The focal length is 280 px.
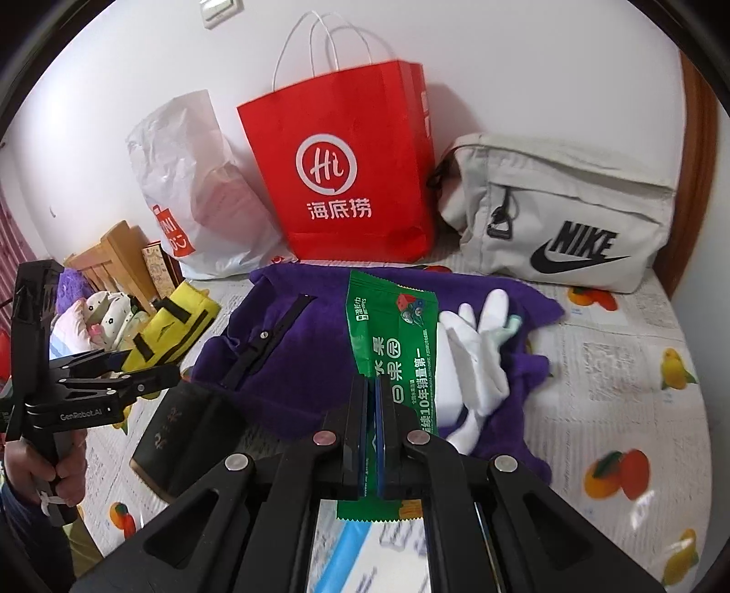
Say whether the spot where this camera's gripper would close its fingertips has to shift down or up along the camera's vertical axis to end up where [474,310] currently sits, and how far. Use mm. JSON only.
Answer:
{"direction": "up", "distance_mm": 36}

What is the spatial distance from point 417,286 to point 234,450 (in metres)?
0.276

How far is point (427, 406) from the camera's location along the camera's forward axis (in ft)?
0.425

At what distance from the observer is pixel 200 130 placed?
28.4 centimetres

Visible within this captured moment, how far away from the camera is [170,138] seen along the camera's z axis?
0.869 feet

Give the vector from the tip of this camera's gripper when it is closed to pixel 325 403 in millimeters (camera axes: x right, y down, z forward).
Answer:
(-45, 55, 134)

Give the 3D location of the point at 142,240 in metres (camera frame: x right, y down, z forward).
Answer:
(-0.797, -0.243, 0.717)

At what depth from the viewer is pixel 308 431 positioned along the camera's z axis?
209 mm

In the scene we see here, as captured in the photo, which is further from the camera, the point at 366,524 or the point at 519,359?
the point at 519,359

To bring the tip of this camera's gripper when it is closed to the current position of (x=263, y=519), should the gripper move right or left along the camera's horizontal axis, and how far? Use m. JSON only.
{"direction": "left", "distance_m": 0.025}

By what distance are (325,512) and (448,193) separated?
0.388m

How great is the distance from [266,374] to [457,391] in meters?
0.210

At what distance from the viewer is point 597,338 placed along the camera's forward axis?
0.251 meters

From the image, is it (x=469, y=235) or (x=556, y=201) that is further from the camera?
(x=469, y=235)

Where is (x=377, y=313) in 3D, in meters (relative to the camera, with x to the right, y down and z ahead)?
(0.003, 0.002, 0.145)

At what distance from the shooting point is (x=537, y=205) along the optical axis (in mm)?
263

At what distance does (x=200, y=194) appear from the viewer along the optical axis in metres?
0.327

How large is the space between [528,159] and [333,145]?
0.749ft

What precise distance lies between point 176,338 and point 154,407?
0.693 feet

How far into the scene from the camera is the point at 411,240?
368mm

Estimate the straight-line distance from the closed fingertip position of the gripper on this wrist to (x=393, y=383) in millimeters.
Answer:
10

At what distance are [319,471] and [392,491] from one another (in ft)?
0.069

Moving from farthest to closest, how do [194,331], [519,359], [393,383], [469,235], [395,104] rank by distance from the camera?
[469,235]
[395,104]
[519,359]
[194,331]
[393,383]

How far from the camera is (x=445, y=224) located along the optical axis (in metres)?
0.431

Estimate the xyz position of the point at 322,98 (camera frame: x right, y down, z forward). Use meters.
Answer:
(-0.056, -0.243, 0.253)

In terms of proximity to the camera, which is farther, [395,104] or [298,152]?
[298,152]

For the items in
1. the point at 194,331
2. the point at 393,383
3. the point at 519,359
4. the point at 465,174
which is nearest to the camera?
the point at 393,383
